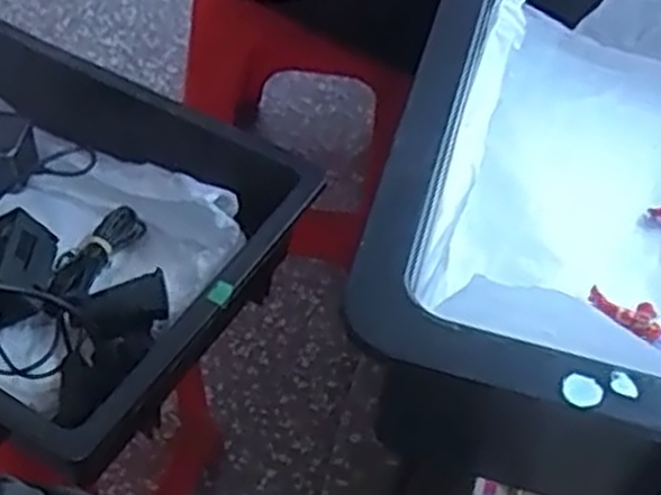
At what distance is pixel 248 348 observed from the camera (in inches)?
48.83

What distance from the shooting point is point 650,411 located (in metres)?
0.258

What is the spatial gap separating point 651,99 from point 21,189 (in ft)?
1.720

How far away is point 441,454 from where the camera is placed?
340 millimetres

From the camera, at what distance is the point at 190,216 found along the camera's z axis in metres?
0.733

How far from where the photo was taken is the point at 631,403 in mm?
261

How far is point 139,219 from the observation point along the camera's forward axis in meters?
0.757

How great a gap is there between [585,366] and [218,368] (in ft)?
3.221

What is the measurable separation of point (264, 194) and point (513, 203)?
351 mm

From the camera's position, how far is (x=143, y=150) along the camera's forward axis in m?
0.774

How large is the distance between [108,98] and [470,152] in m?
0.450

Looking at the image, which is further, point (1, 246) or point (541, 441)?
point (1, 246)

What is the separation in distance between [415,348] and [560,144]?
0.217 meters

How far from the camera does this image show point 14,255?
0.648m

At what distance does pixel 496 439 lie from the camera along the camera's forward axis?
335mm

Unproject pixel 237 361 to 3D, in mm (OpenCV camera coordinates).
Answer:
(-129, 159, 1226)

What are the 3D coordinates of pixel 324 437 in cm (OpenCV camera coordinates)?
(-0.9, 25.3, 117.7)

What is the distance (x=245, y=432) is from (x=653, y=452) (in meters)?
0.878

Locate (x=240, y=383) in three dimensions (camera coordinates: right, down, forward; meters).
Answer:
(-0.124, 0.186, 1.206)
